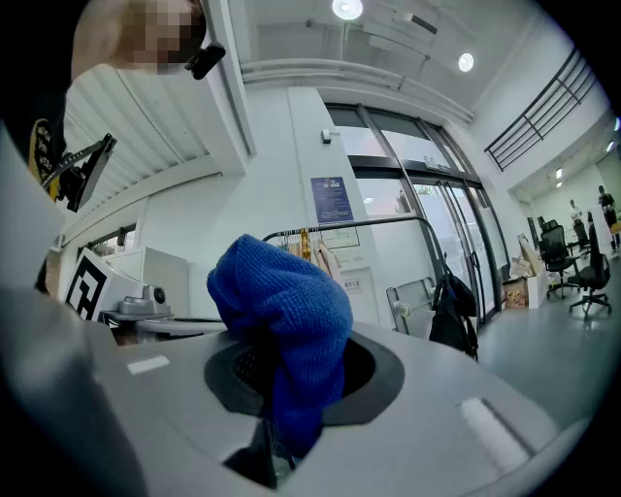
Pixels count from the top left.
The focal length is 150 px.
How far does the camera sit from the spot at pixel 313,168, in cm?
129.7 centimeters

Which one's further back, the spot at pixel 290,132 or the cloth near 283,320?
the spot at pixel 290,132

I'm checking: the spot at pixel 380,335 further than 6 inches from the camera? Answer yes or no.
no

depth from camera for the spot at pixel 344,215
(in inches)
46.4 inches

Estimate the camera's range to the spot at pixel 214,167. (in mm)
1203 millimeters

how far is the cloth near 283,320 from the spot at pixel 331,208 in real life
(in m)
1.193 meters

